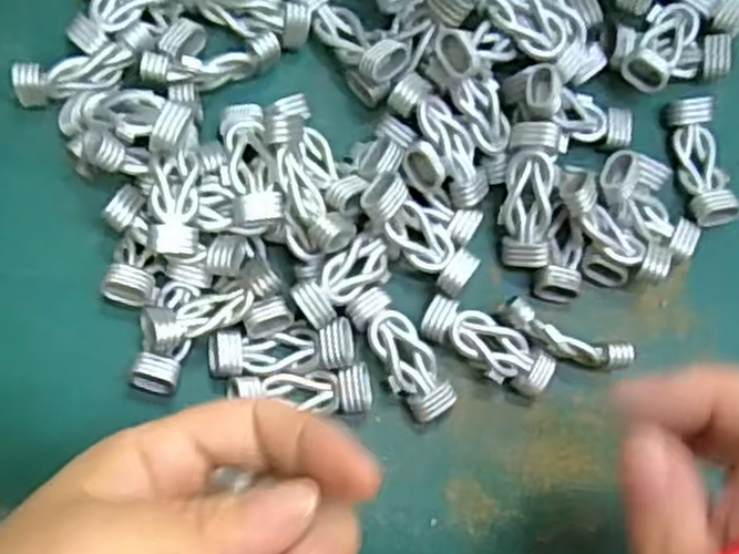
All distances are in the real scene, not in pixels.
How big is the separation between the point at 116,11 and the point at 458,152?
0.392 feet

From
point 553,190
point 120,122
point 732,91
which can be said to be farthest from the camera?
point 732,91

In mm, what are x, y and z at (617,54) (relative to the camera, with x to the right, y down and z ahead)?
(83, -74, 304)

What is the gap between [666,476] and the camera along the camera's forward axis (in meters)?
0.200

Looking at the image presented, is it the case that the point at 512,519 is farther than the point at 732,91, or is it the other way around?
the point at 732,91

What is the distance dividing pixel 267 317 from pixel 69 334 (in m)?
0.065

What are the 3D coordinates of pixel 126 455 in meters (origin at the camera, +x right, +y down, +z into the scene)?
(-0.064, 0.047, 0.209)

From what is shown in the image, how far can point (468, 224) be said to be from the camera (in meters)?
0.284

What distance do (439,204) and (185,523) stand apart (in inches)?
5.64

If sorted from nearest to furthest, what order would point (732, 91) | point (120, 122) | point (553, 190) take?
point (120, 122), point (553, 190), point (732, 91)

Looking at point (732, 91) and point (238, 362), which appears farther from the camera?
point (732, 91)

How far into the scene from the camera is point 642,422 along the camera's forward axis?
8.12 inches

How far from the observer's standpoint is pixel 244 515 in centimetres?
19.0

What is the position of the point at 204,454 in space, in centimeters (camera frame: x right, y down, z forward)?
(-4.4, 4.7, 21.3)

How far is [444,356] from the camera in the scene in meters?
0.279

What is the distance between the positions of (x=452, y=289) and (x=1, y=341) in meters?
0.146

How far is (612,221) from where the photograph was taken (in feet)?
0.951

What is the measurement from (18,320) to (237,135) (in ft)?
0.301

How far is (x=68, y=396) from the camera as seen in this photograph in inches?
10.17

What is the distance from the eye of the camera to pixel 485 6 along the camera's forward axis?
0.289 meters

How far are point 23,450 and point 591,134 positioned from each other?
0.711 ft

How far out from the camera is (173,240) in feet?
0.819

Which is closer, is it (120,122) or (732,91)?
(120,122)
